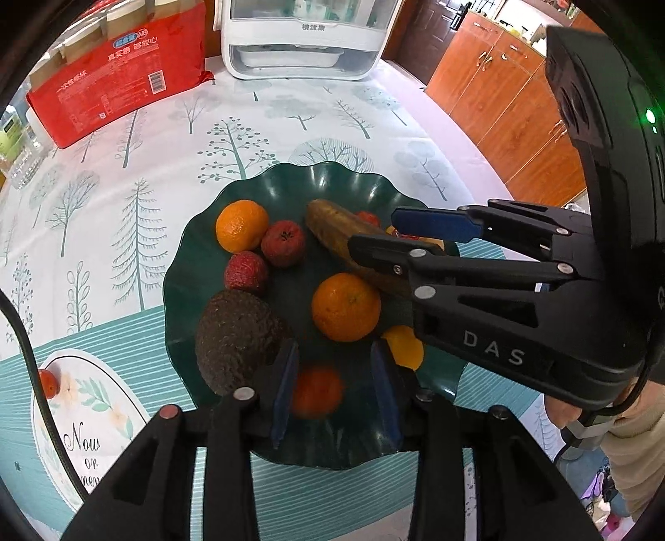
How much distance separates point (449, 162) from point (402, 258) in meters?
0.286

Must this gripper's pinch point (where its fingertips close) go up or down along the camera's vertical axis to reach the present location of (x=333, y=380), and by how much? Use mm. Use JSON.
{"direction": "down", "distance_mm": 26}

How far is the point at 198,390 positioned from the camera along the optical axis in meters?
0.135

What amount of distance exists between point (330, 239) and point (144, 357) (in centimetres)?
16.9

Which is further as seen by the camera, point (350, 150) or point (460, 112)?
point (460, 112)

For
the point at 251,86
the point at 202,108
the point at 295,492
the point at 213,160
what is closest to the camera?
the point at 295,492

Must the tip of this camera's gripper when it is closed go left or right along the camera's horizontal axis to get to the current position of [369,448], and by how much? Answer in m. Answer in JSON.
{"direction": "right", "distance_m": 0.026}

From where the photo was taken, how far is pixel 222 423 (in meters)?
0.061

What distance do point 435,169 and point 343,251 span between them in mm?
221

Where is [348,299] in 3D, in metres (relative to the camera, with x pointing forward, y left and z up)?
(0.156, -0.011, -0.011)

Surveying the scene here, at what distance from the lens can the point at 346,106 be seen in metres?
0.302

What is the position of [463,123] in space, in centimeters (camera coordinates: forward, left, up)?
(142.3, -97.4, 116.1)

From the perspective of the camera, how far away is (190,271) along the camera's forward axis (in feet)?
0.533

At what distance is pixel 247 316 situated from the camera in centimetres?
13.1

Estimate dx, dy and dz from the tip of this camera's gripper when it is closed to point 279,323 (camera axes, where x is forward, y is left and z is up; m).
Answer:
(0.010, 0.028, 0.011)

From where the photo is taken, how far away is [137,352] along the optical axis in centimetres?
15.3

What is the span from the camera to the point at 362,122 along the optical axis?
0.292 meters

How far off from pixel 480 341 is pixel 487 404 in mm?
202

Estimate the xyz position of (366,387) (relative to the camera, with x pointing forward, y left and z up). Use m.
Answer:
(0.175, -0.026, -0.077)

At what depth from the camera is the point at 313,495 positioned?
0.143m

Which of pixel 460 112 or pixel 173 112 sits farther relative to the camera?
pixel 460 112

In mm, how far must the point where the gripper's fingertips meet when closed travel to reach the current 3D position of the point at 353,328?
31

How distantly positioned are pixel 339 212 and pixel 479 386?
0.662 feet

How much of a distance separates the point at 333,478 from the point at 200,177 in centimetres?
29.3

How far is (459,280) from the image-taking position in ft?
0.276

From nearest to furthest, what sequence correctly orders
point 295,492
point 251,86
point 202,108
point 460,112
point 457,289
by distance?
point 457,289 < point 295,492 < point 202,108 < point 251,86 < point 460,112

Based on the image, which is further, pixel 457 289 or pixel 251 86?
pixel 251 86
